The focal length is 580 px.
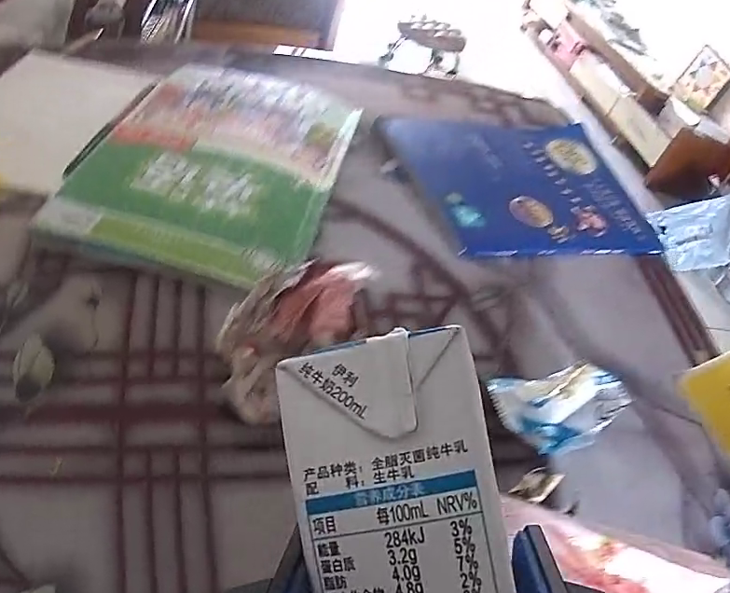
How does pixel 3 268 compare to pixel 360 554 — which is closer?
pixel 360 554

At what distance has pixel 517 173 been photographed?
517 millimetres

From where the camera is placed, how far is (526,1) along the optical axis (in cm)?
372.3

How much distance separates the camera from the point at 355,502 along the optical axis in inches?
3.81

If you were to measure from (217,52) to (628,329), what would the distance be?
1.585 ft

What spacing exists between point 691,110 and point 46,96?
2.719 m

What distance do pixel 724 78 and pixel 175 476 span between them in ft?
9.877

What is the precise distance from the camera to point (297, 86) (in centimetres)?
51.1

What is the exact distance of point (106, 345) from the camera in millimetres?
296

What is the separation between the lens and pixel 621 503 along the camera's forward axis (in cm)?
31.0

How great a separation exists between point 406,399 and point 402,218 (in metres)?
0.342

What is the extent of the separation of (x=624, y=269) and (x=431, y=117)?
0.244 metres

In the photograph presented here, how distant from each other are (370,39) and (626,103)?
127.2 cm

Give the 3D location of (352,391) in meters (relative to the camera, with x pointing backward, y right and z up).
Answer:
(-0.104, -0.002, -0.017)

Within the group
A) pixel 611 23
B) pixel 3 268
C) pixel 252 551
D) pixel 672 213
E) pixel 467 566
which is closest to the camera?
pixel 467 566

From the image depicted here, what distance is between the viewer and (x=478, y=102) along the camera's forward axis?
625 millimetres

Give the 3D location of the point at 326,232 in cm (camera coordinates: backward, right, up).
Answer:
(-40.0, -2.7, 4.5)

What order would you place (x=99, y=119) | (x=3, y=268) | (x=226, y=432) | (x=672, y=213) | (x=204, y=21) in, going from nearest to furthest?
(x=226, y=432) → (x=3, y=268) → (x=99, y=119) → (x=204, y=21) → (x=672, y=213)

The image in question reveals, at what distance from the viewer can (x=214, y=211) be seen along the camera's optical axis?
0.370 metres

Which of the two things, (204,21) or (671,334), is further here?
(204,21)

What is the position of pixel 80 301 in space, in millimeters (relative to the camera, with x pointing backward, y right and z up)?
(-311, -168, 3)

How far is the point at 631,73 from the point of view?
251.8cm

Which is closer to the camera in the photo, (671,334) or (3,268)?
(3,268)
